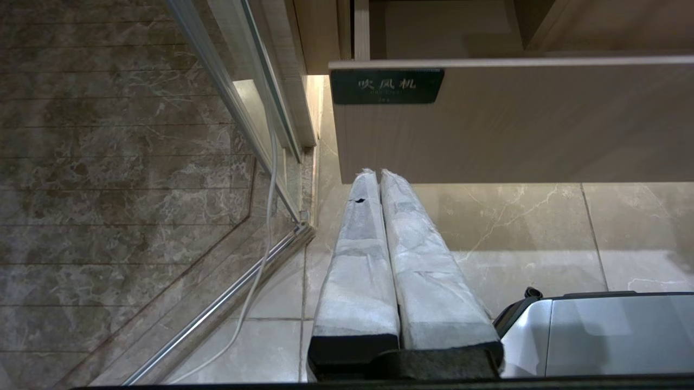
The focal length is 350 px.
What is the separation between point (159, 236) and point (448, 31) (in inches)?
24.18

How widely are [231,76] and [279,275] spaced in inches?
16.88

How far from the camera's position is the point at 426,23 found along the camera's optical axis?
1.772 ft

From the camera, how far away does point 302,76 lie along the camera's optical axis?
531 mm

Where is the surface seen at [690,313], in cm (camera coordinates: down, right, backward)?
(13.0, 40.3, -40.6)

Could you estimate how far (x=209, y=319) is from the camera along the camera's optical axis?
59.5 centimetres

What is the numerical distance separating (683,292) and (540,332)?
0.611 feet

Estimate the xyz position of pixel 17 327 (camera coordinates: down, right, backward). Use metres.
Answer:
(0.219, -0.561, -0.616)

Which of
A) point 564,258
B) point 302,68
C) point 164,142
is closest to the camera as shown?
point 302,68

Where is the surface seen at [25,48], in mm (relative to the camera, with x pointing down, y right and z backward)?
(-358, -744, -835)

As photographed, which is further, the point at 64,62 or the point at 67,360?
the point at 64,62

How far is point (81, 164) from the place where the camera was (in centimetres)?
72.2

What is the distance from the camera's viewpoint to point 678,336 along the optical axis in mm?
397

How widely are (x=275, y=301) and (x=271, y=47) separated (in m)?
0.421

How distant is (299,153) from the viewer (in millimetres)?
681

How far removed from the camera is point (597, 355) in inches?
15.48

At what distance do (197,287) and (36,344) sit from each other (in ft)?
0.912

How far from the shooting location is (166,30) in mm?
819

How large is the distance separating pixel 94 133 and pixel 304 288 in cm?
55.8

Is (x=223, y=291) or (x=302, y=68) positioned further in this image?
(x=223, y=291)

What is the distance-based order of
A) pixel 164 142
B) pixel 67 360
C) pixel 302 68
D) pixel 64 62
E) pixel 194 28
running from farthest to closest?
pixel 64 62
pixel 164 142
pixel 67 360
pixel 302 68
pixel 194 28

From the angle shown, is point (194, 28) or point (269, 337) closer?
point (194, 28)

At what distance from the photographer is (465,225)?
0.691 m
